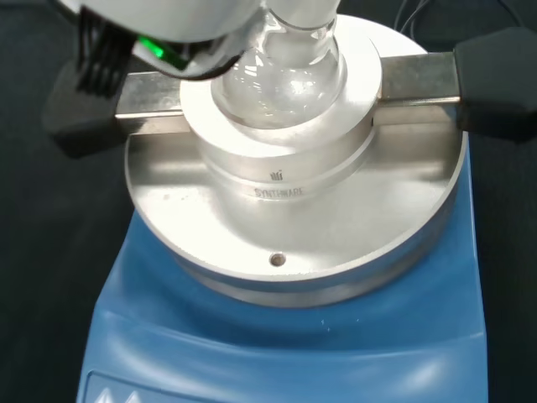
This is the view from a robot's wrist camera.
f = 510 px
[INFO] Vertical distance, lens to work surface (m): 0.26
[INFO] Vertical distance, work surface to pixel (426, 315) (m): 0.06
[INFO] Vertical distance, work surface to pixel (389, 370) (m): 0.06
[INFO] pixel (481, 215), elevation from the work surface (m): 0.00
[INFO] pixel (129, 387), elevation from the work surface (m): 0.06
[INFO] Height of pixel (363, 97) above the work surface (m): 0.12
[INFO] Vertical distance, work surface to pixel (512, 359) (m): 0.00
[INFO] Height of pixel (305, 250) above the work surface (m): 0.09
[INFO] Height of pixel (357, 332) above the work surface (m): 0.06
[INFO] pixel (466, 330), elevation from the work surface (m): 0.06
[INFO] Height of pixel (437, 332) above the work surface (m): 0.06
